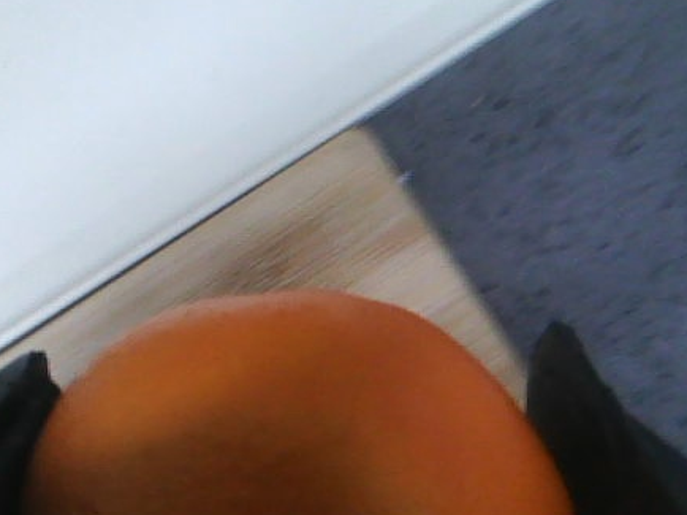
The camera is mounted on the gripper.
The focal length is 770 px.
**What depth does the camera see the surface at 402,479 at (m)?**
0.081

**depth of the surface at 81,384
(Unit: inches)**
3.7

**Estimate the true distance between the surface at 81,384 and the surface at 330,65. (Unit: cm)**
14.7

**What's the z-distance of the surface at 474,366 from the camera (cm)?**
10.1

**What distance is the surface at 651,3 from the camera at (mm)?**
223

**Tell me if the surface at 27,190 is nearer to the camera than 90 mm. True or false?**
false

